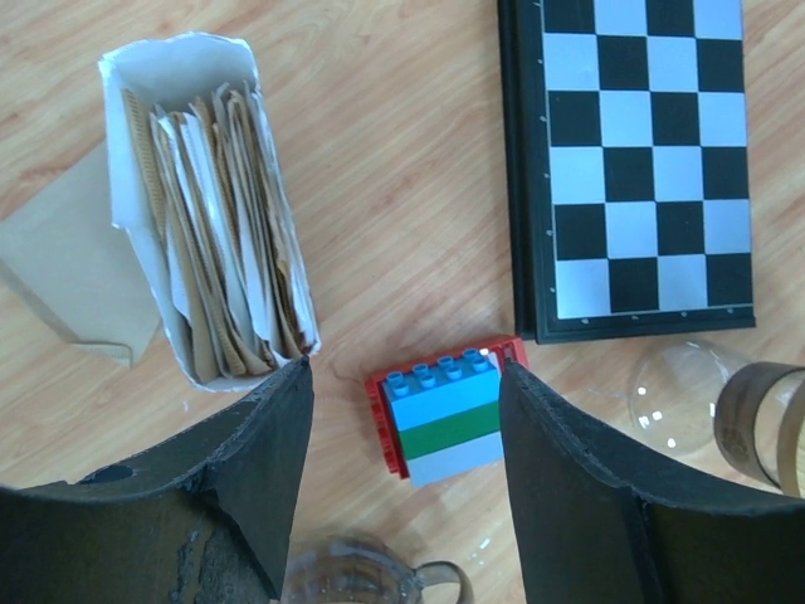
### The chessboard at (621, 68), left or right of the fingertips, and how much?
13.6 centimetres to the right

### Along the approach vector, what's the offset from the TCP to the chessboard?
25.7 centimetres

